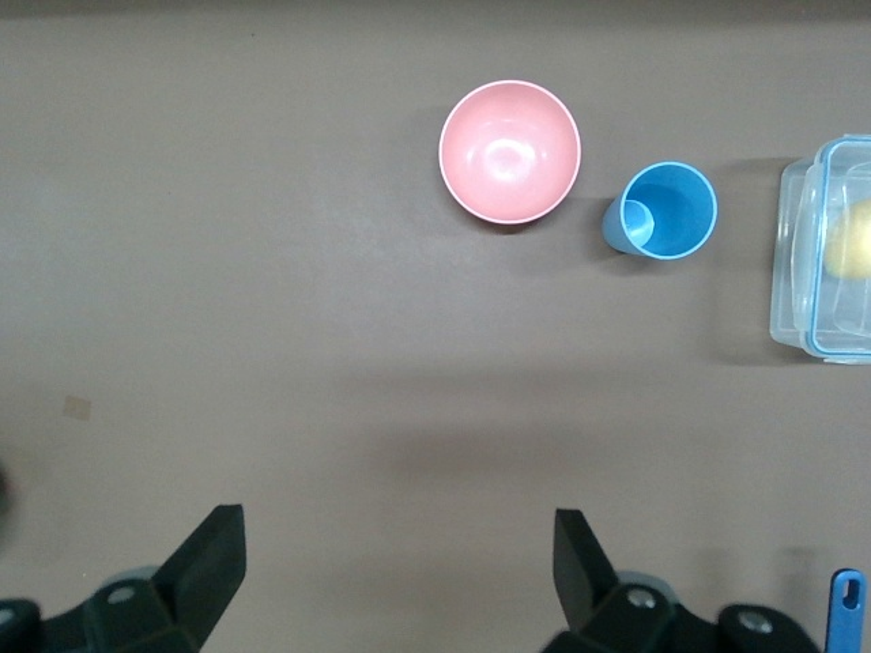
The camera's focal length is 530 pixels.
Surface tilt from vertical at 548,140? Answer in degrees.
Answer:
45°.
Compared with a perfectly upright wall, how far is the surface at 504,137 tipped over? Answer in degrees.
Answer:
74°.
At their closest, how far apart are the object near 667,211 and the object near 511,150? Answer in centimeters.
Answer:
3.8 centimetres.
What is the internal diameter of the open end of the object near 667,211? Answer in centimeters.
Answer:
7.7 centimetres.
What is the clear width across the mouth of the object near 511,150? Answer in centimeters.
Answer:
12.4 centimetres.
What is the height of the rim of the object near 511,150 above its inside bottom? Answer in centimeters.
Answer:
3.9 centimetres.
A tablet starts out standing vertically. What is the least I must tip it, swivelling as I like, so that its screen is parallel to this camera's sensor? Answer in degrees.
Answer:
86°.
